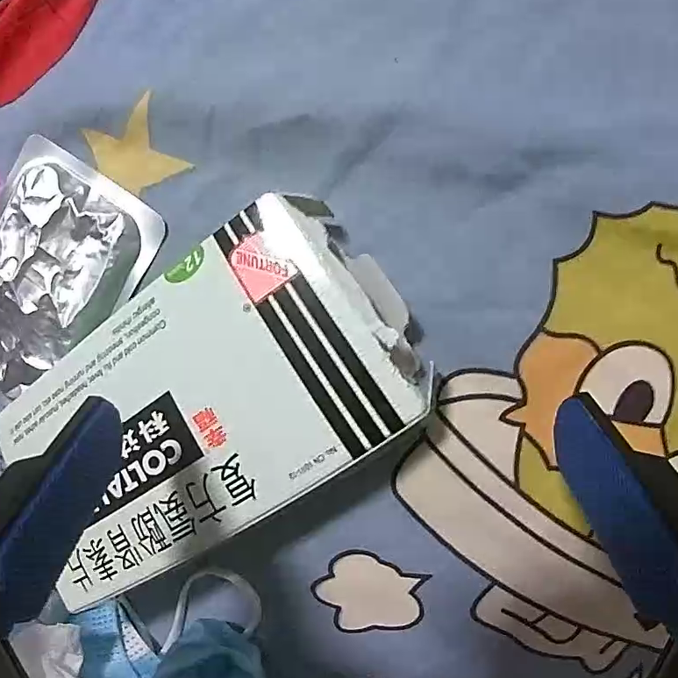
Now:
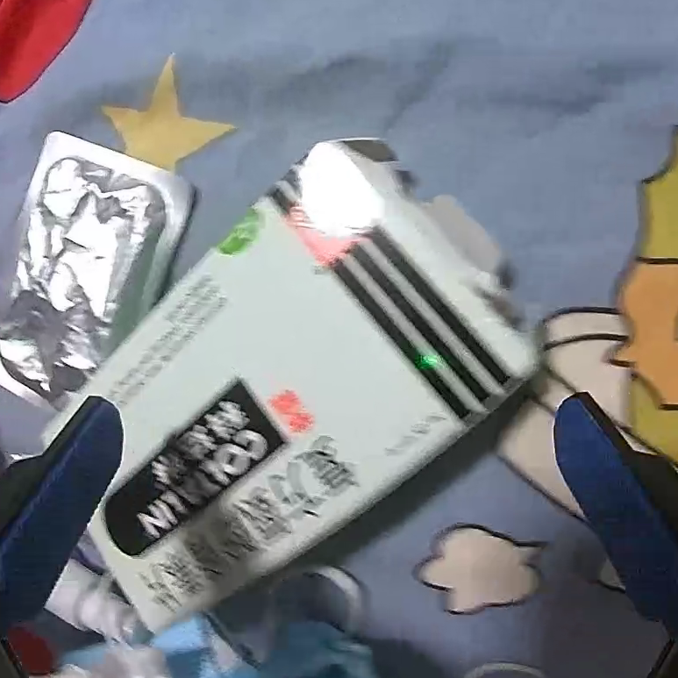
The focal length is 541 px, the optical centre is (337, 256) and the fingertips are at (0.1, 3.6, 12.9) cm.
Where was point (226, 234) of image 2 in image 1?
[176, 265]
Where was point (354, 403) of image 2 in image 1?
[264, 428]
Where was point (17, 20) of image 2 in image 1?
[15, 30]
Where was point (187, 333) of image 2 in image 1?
[129, 347]
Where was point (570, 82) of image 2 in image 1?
[504, 160]
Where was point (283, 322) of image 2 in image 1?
[212, 349]
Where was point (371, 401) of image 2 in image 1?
[279, 428]
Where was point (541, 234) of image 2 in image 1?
[453, 299]
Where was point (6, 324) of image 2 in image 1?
out of view
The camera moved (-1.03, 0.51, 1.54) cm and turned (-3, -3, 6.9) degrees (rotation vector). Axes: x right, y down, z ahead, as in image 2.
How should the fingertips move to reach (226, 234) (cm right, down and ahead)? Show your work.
In image 1: (176, 265)
Lens distortion: too large to triangulate
Depth by eye ≈ 13.2 cm
Right of the camera = (x - centre x) * depth / focal length = (226 - 337) * 13.2 / 541 = -2.7 cm
Down from the camera = (y - centre y) * depth / focal length = (234 - 256) * 13.2 / 541 = -0.5 cm
Offset = (right, down, depth) - fingertips = (-2.7, -0.5, 13.2) - (0.1, 3.6, 12.9) = (-2.8, -4.1, 0.3) cm
Would closing now pinch that exact spot? no
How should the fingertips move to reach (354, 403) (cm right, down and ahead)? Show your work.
In image 1: (264, 428)
Lens distortion: too large to triangulate
Depth by eye ≈ 11.3 cm
Right of the camera = (x - centre x) * depth / focal length = (354 - 337) * 11.3 / 541 = 0.4 cm
Down from the camera = (y - centre y) * depth / focal length = (403 - 256) * 11.3 / 541 = 3.1 cm
Offset = (right, down, depth) - fingertips = (0.4, 3.1, 11.3) - (0.1, 3.6, 12.9) = (0.3, -0.5, -1.6) cm
Would closing now pinch that exact spot? yes
